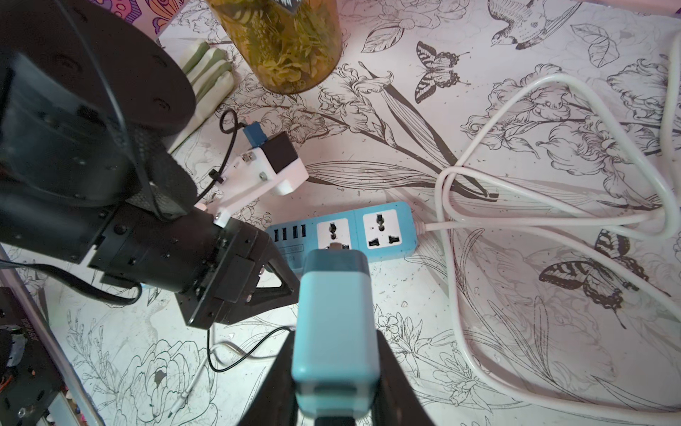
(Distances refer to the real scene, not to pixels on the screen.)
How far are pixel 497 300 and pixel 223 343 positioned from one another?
0.28 metres

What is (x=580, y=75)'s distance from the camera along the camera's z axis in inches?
10.81

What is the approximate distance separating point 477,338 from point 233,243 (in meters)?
0.23

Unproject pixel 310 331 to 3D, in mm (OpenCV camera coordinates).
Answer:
(-7, 34, 72)

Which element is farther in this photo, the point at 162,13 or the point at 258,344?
the point at 162,13

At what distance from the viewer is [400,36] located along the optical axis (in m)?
0.35

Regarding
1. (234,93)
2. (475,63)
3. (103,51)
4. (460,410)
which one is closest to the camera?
(103,51)

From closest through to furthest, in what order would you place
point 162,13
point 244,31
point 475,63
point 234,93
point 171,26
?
point 244,31 → point 475,63 → point 234,93 → point 171,26 → point 162,13

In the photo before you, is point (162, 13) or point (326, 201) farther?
point (162, 13)

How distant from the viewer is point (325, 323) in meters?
0.07

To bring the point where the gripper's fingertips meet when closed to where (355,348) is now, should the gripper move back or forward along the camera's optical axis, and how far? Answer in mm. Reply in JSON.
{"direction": "back", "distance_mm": 25}

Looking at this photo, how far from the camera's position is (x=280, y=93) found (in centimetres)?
35.9

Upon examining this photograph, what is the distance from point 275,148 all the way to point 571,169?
29.8cm

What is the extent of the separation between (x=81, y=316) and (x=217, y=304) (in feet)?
1.07

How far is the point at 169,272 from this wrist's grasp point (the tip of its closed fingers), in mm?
119

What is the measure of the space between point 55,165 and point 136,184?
0.03 m

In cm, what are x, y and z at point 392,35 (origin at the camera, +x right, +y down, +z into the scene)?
(8.5, -23.6, 35.0)

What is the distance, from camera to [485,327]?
8.71 inches

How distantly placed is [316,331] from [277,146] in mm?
161

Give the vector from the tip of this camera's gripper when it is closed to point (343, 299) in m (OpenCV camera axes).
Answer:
(0.002, -0.023, -0.017)

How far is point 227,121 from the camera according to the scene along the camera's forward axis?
0.37 metres

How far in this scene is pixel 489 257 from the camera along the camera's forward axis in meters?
0.24

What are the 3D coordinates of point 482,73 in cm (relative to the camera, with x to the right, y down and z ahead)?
(18.7, -15.8, 30.0)

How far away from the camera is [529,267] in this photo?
0.23m

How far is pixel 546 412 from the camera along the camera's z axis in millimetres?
195

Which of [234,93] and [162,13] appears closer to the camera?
[234,93]

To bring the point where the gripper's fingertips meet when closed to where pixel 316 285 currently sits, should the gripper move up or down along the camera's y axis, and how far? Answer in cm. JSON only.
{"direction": "up", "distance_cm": 2.6}
